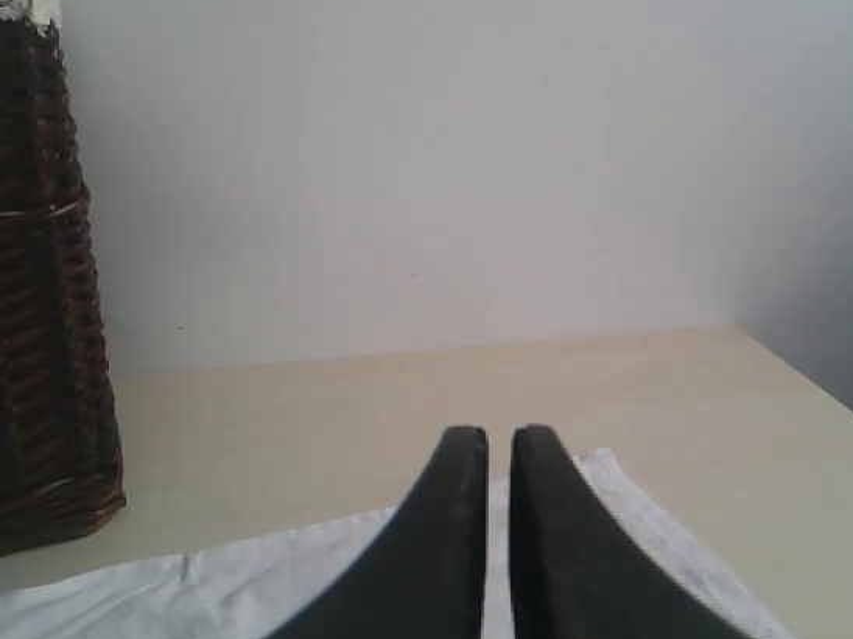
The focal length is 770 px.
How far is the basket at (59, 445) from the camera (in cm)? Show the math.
Actual span ~ 29.4 cm
Edge pixels: (62, 62), (62, 540)
Span in the image = 540 - 62 = 478 px
Distance = focal length * actual span / span in the image = 770 * 29.4 / 478 = 47.4 cm
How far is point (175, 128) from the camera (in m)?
0.643
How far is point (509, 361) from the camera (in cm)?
75.6
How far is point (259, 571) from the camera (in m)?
0.467
